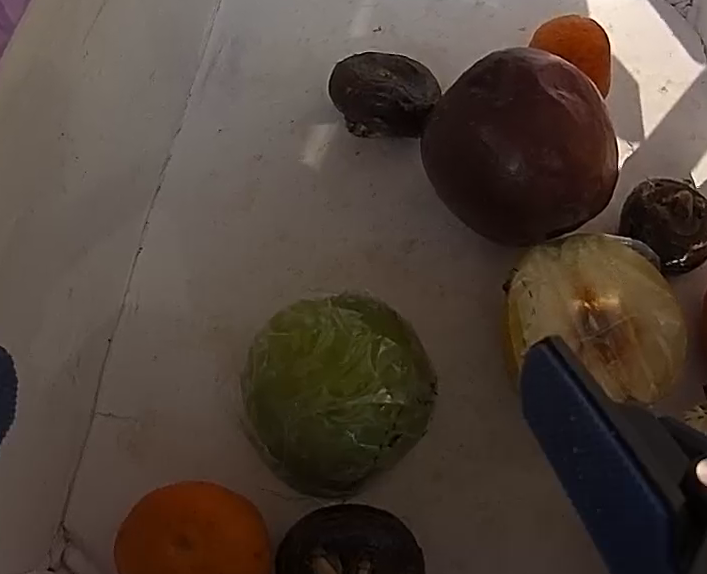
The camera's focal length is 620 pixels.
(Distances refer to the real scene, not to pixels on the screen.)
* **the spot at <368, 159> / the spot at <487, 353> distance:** 3 in
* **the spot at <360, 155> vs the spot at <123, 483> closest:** the spot at <123, 483>
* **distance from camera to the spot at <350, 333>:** 7 in
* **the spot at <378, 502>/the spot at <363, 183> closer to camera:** the spot at <378, 502>
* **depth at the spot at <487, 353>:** 8 in
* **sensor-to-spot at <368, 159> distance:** 9 in
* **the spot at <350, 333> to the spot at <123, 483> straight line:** 3 in
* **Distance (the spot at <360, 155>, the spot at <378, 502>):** 5 in
